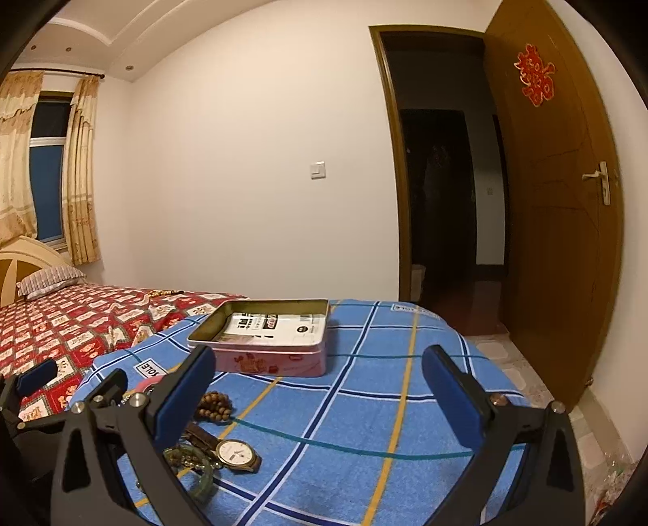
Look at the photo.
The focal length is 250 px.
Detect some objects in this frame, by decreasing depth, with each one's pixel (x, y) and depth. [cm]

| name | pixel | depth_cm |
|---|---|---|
| white light switch | [317, 170] | 134.7 |
| white paper card | [261, 329] | 42.3 |
| pink metal tin box | [283, 338] | 39.3 |
| wristwatch | [236, 454] | 16.6 |

